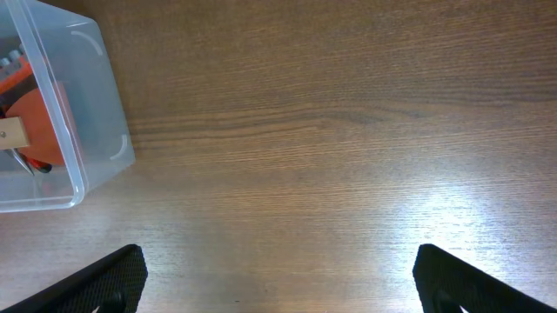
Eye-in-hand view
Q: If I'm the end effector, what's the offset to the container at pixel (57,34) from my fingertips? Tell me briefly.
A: 19.3 cm left, 6.6 cm up and 19.3 cm forward, gripper frame.
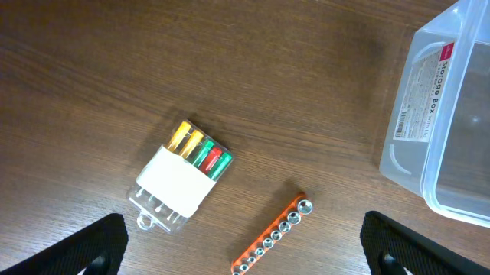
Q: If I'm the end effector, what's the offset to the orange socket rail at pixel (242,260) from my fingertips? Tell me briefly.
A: 0.4 cm left, 17.2 cm down and 11.6 cm forward, gripper frame.
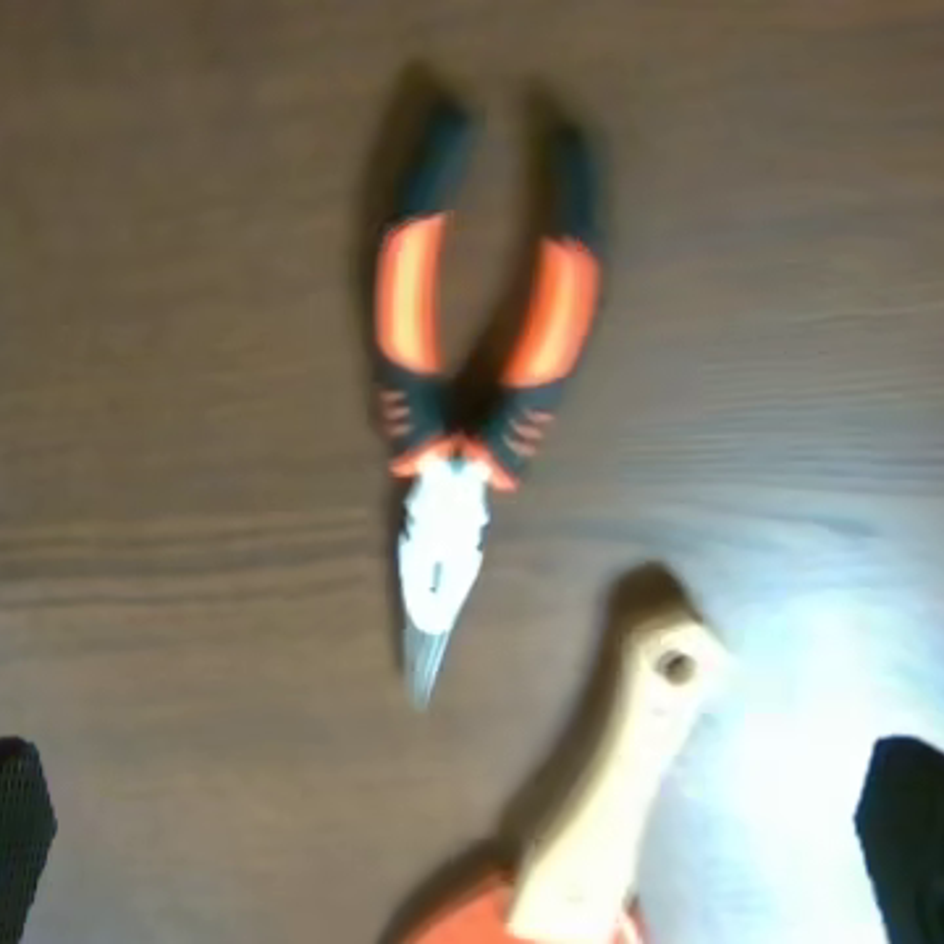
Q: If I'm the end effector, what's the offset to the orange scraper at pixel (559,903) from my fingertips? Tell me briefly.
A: 3.7 cm right, 17.3 cm down and 12.1 cm forward, gripper frame.
